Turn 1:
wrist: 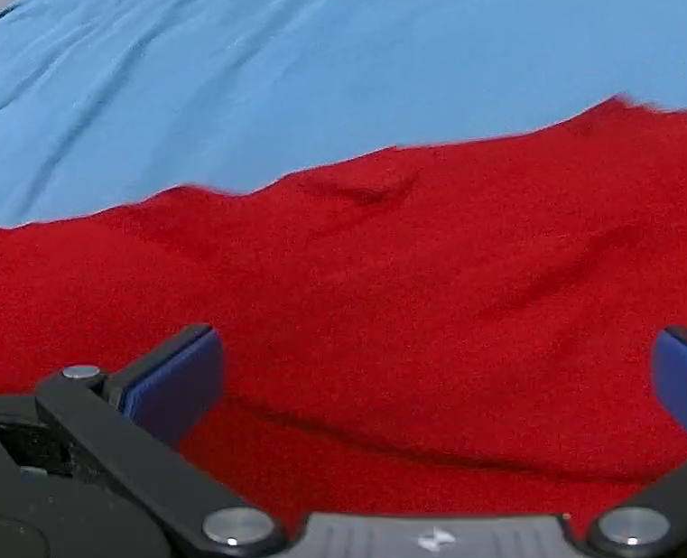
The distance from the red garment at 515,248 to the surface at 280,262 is 115 millimetres.
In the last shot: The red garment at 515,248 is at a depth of 303 millimetres.
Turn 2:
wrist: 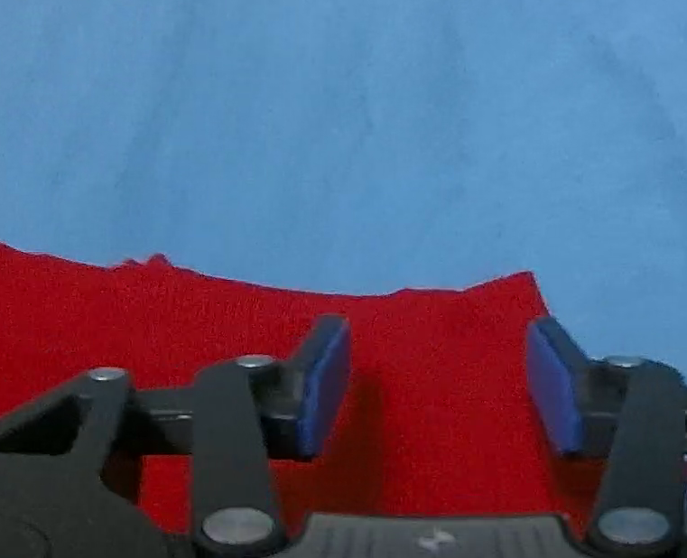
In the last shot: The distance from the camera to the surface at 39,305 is 182 millimetres.
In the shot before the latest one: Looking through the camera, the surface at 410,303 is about 291 millimetres away.
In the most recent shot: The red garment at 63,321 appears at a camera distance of 178 millimetres.
